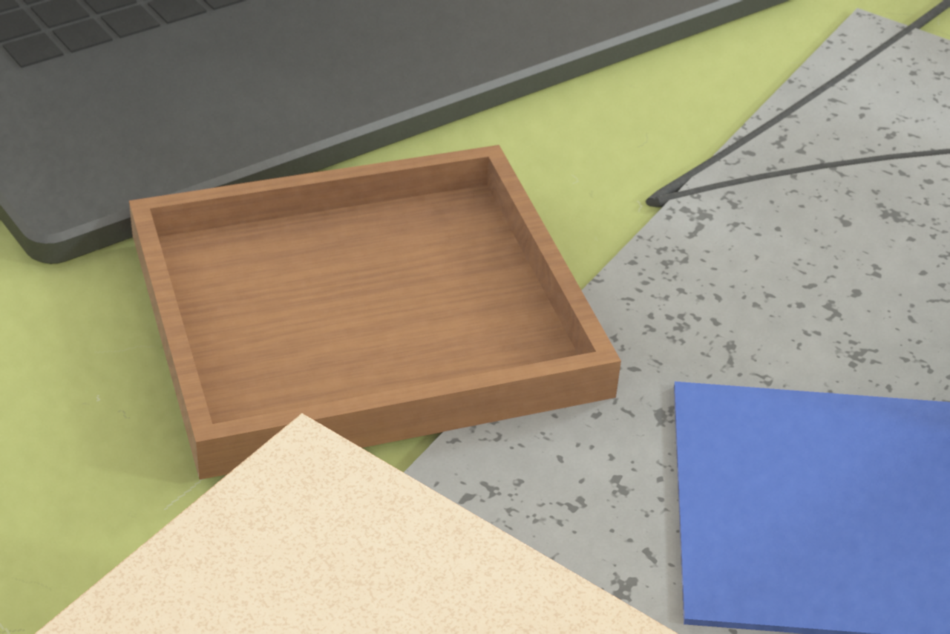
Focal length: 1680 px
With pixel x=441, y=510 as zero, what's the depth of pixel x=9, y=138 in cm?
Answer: Pixel x=9, y=138 is farther by 18.7 centimetres.
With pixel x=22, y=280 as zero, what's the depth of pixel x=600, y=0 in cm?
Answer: Pixel x=600, y=0 is farther by 12.1 centimetres.
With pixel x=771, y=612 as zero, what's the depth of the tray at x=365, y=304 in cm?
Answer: The tray at x=365, y=304 is farther by 8.2 centimetres.
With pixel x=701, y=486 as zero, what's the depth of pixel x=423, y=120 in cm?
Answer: Pixel x=423, y=120 is farther by 12.3 centimetres.
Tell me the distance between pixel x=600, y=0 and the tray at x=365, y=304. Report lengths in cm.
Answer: roughly 19.4 centimetres
